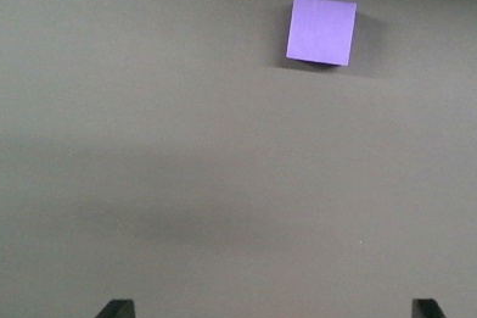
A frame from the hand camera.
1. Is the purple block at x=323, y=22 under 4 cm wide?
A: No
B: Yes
A
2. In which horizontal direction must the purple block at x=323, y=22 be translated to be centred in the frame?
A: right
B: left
B
